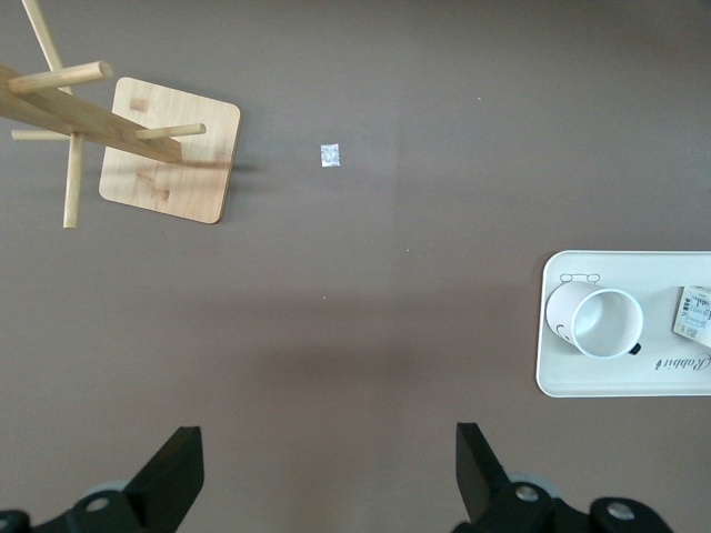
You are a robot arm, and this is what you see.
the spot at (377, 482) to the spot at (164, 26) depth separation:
97 mm
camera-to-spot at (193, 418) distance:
621 mm
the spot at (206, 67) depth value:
559 mm
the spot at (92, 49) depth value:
550 mm
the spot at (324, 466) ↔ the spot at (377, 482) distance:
83 mm
